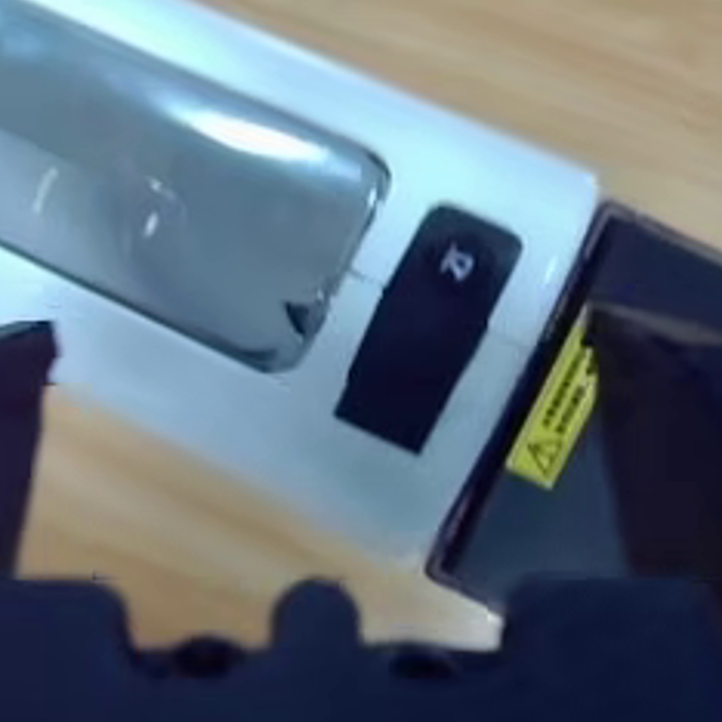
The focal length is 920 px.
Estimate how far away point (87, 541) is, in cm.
40.8
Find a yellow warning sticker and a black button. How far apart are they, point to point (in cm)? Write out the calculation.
Yellow warning sticker: pixel (569, 396), depth: about 22.5 cm
Black button: pixel (424, 334), depth: about 17.9 cm
Difference in the image plane: about 4.3 cm
Depth difference = 22.5 - 17.9 = 4.6 cm
Total distance = sqrt(difference in the image plane^2 + depth difference^2) = sqrt(4.3^2 + 4.6^2) = 6.3 cm
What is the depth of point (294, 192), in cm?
18.4
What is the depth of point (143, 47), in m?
0.196
